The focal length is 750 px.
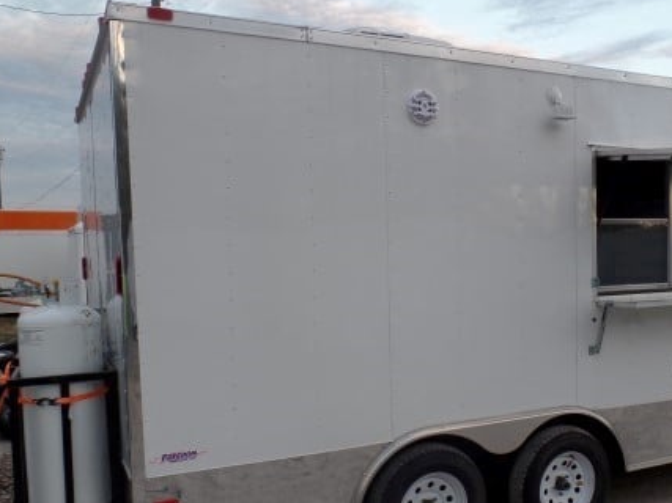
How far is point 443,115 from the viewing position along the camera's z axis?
436cm

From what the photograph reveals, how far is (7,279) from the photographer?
843 inches

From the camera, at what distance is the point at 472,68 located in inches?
175

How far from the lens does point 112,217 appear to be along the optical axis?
166 inches

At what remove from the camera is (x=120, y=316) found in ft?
13.1

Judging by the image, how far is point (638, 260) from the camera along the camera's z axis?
497cm

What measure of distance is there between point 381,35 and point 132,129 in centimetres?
149

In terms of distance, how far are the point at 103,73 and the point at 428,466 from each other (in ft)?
9.20

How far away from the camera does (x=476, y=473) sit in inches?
171

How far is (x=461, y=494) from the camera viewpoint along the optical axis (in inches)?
171

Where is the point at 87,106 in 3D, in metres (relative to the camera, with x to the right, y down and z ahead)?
(-1.65, -0.97, 5.29)

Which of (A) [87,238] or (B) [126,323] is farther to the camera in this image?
(A) [87,238]

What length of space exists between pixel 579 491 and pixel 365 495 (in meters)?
1.56

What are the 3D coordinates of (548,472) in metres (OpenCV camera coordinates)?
(1.35, 1.40, 4.59)

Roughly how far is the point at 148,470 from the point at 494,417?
2.00 meters

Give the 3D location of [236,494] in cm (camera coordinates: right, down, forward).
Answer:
(-50, 125, 385)

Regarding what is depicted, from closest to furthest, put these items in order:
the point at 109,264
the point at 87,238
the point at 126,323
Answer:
the point at 126,323
the point at 109,264
the point at 87,238

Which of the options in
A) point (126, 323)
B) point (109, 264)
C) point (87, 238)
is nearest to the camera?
point (126, 323)

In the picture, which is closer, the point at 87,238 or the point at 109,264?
the point at 109,264

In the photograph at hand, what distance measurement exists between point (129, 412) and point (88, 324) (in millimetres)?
842

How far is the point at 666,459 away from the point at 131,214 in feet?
12.7

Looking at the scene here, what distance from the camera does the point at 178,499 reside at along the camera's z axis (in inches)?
147
